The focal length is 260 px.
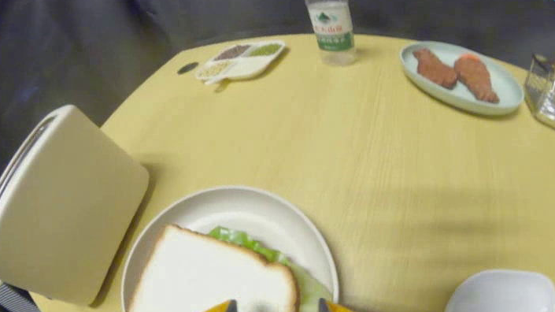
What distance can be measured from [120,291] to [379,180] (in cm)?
32.1

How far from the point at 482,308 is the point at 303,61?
0.482 metres

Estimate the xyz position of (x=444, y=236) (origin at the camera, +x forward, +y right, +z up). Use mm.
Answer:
(184, 149, -74)

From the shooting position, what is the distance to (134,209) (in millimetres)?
283

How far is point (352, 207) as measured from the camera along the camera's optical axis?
22.7 cm

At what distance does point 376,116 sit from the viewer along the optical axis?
12.10 inches

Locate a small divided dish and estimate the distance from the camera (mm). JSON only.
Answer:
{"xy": [240, 59], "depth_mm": 477}

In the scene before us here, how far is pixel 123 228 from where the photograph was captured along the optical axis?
26.4 cm

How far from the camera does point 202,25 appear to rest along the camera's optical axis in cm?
69.6

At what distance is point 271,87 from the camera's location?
0.405 metres

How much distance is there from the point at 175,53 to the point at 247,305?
88.8 centimetres

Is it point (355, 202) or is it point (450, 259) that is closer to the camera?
point (450, 259)

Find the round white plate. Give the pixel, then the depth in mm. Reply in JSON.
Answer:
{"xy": [255, 209], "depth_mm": 231}

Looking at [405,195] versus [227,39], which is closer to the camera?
[405,195]

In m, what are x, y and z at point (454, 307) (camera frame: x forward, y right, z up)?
(0.128, 0.138, -0.123)

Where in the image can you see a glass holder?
(553, 96)

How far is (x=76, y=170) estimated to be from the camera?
0.678ft

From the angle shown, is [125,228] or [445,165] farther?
[125,228]

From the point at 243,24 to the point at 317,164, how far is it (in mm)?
632

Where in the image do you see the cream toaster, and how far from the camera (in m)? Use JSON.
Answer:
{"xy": [62, 204], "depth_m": 0.188}

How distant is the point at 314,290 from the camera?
0.164 m

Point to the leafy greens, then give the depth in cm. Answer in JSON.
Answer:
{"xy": [304, 290], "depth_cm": 16.6}

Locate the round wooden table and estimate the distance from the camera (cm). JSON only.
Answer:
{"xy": [405, 189], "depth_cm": 22.8}
